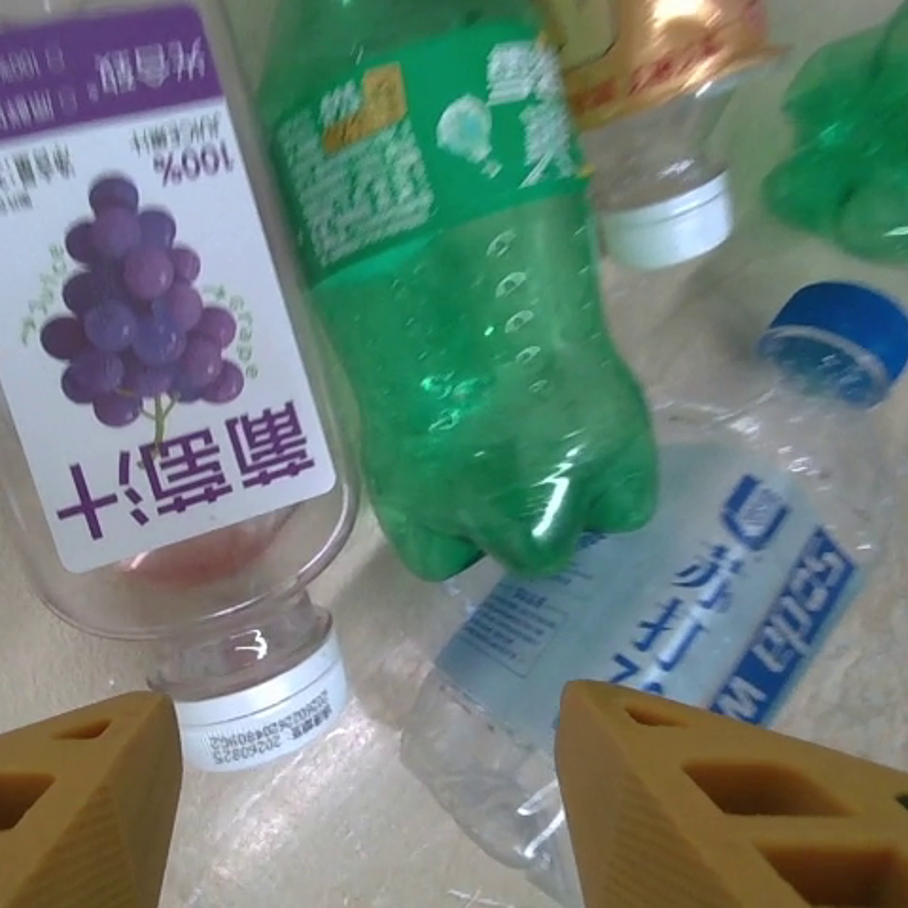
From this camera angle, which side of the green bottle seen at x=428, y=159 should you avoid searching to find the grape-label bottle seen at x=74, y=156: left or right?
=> right
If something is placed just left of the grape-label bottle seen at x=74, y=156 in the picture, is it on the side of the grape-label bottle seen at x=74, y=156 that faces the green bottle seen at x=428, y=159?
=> no
